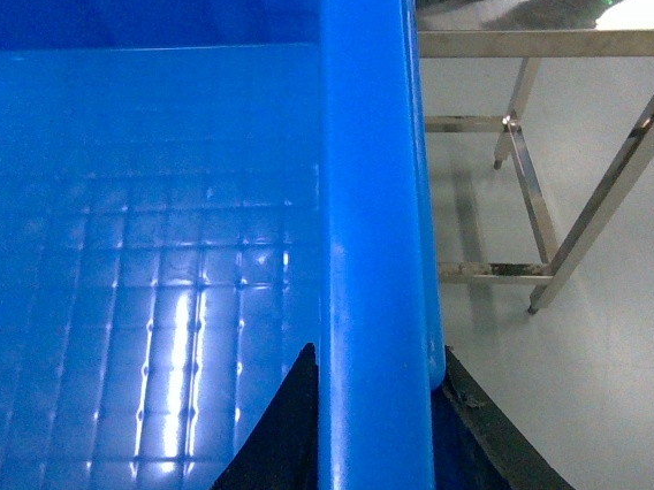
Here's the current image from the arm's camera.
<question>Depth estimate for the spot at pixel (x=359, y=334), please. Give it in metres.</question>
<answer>0.069</answer>
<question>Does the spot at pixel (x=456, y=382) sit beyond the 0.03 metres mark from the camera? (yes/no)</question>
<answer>yes</answer>
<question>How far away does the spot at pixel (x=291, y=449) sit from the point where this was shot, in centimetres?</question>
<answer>6.3</answer>
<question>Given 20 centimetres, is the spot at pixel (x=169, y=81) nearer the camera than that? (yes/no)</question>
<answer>no</answer>
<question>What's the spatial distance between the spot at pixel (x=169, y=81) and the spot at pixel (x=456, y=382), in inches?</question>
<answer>10.2</answer>
